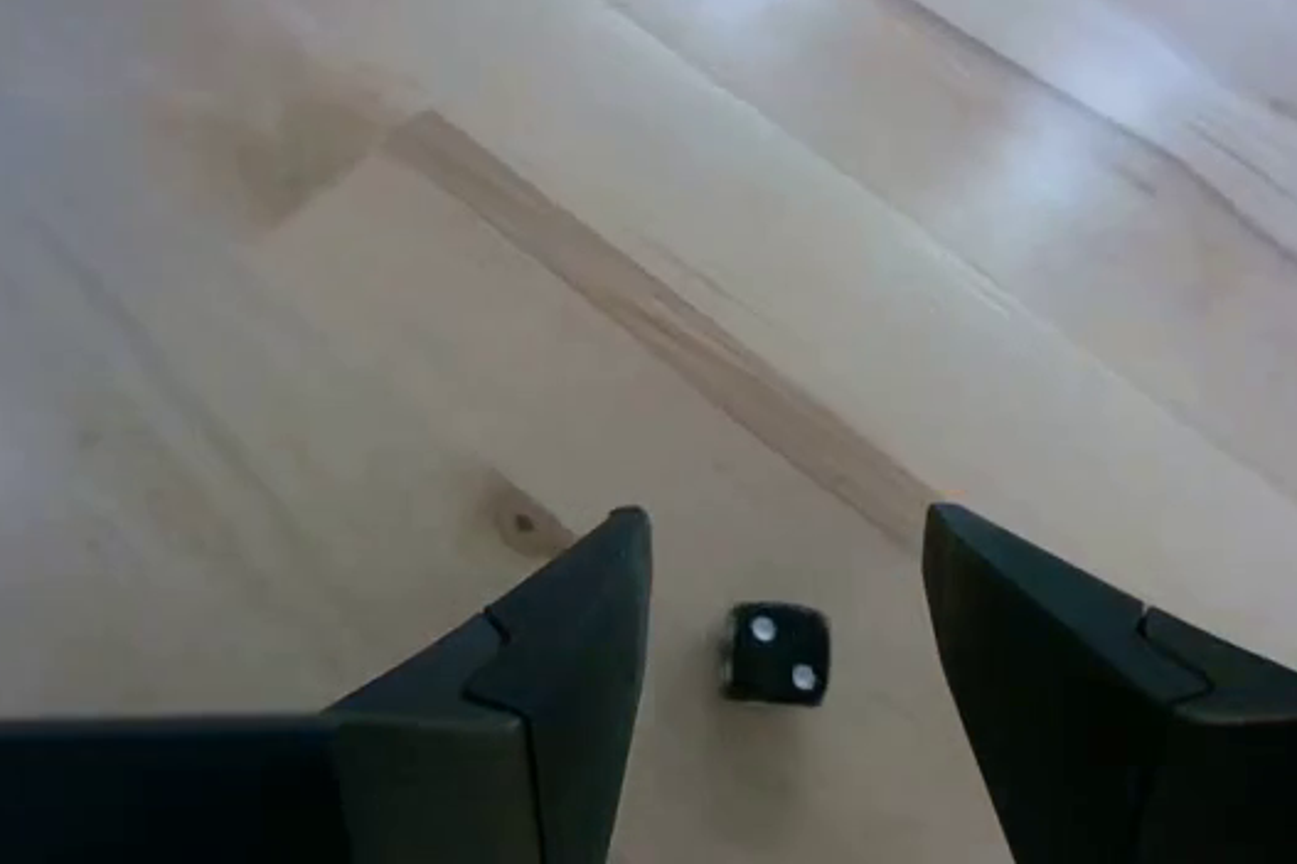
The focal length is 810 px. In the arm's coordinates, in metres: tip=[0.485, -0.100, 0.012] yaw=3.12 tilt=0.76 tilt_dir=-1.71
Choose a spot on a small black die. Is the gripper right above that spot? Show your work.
Small black die: at (778, 653)
Spot straight below the gripper: (784, 579)
Gap right in the picture ≈ -0.003 m
Gap up in the picture ≈ -0.012 m
Picture right, in the arm's axes = (cos(yaw), sin(yaw)) = (cos(3.12), sin(3.12)) = (-1.000, 0.022)
Picture up, in the arm's axes = (-sin(yaw), cos(yaw)) = (-0.022, -1.000)
Move = gap right * picture right + gap up * picture up = -0.003 * (-1.000, 0.022) + (-0.012) * (-0.022, -1.000) = (0.003, 0.012) m
Goal = tip + move = (0.485, -0.100) + (0.003, 0.012) = (0.488, -0.088) m
Distance to move = sqrt(0.003^2 + 0.012^2) = 0.012 m
Lined up (within 0.02 m)? 0.012 < 0.02, so yes
